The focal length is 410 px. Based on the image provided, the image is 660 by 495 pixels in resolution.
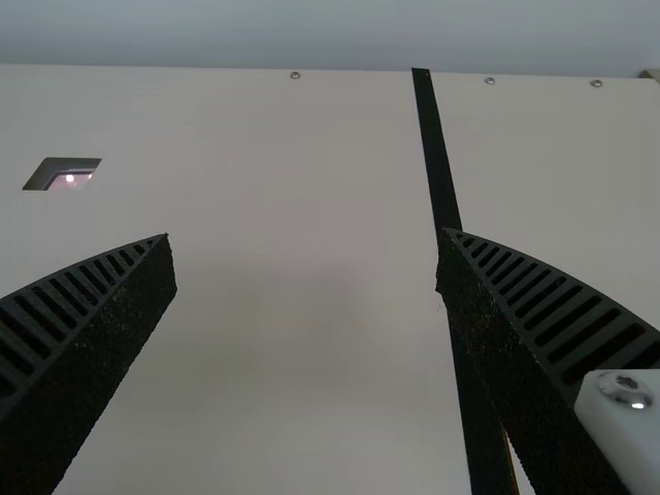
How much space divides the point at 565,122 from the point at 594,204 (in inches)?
5.28

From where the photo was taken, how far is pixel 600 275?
33.5 centimetres

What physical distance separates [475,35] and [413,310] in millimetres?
434

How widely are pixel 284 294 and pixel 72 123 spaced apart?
13.78 inches

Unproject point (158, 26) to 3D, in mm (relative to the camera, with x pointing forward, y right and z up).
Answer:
(555, -239, 306)

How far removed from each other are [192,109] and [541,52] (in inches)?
18.86

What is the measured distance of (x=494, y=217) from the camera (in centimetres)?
37.5

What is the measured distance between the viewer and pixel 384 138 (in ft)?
1.462

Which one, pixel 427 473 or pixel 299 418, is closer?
pixel 427 473

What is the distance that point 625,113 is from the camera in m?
0.479

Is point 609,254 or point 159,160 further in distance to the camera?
point 159,160

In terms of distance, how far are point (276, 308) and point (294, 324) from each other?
2.0cm

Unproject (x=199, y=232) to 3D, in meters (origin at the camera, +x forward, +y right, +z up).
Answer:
(0.362, -0.117, 0.013)

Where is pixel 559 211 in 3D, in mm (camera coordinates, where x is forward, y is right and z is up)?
(380, 216, 33)

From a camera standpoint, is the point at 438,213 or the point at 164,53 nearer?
the point at 438,213

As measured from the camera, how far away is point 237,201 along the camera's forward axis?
0.386m

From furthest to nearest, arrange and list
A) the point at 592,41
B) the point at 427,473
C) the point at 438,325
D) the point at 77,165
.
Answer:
the point at 592,41 > the point at 77,165 > the point at 438,325 > the point at 427,473

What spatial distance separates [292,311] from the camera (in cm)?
31.3

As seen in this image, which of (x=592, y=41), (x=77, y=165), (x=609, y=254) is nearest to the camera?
(x=609, y=254)

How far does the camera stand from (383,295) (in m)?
0.322

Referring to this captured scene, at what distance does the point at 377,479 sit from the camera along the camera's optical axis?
24.1 centimetres

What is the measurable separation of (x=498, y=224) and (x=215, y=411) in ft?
0.930

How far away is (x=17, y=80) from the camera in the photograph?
0.524m
